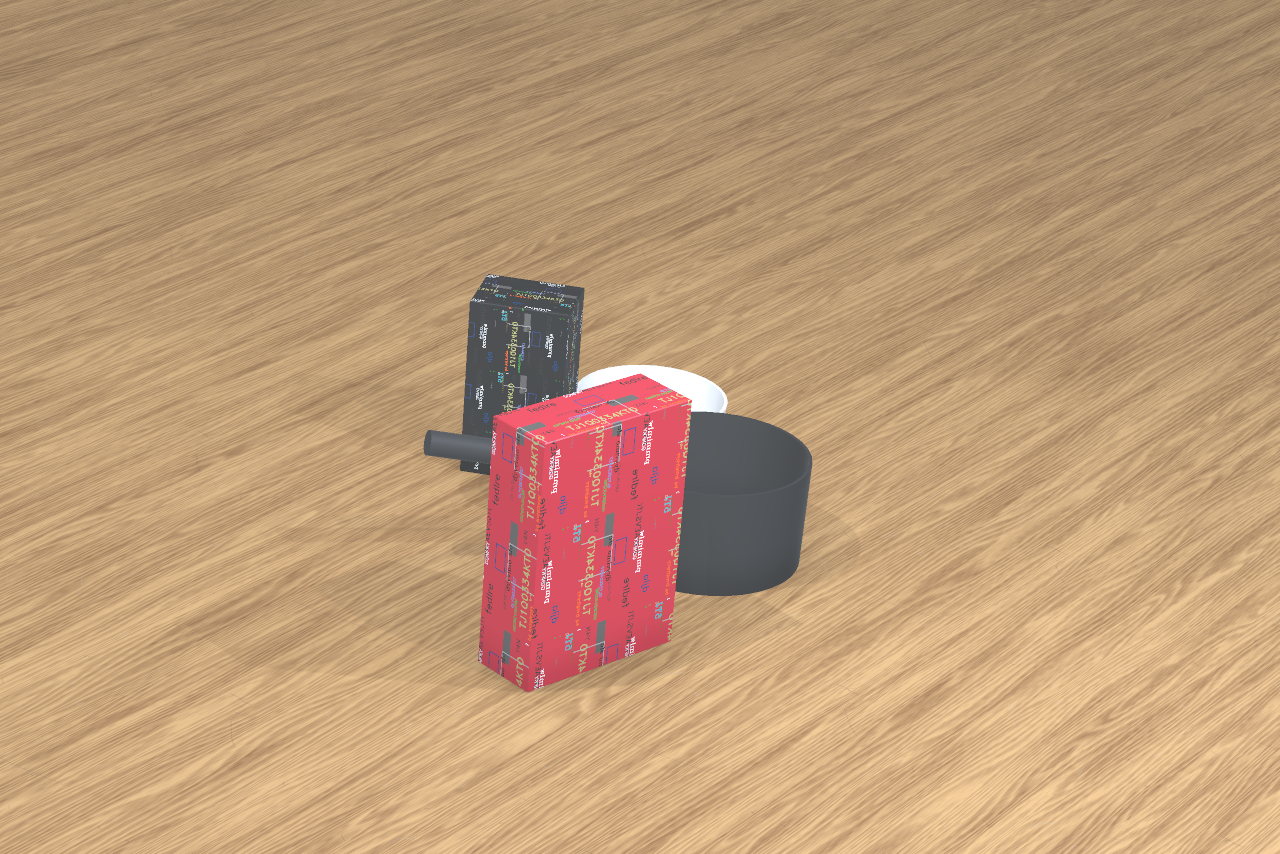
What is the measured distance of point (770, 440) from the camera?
3.107 metres

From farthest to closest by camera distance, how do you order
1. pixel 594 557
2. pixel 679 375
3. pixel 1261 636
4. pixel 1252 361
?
1. pixel 1252 361
2. pixel 679 375
3. pixel 1261 636
4. pixel 594 557

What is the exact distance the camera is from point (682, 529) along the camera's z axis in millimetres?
2984

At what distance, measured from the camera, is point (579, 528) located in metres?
2.801

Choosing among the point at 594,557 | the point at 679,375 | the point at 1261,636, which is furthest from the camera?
the point at 679,375

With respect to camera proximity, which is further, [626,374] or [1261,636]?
[626,374]

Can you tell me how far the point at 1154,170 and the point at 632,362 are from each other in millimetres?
880

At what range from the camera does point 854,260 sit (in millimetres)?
3731

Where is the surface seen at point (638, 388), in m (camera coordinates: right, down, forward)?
(-0.001, -0.031, 2.848)

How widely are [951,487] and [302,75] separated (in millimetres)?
1211

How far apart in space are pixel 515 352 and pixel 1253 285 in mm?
978

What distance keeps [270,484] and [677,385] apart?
40.9cm

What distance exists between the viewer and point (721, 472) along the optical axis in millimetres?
3138

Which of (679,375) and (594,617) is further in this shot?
(679,375)

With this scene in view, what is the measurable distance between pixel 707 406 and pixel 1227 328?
2.120 ft

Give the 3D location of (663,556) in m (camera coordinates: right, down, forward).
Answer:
(0.019, 0.105, 2.882)

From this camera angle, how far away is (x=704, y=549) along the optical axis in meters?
2.988

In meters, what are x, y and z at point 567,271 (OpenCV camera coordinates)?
(-0.074, -0.159, 3.644)

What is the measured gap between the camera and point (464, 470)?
319.2 cm

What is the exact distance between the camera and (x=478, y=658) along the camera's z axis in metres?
2.870

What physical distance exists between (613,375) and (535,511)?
55.0 cm

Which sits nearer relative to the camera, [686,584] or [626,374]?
[686,584]

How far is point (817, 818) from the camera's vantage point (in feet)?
8.815
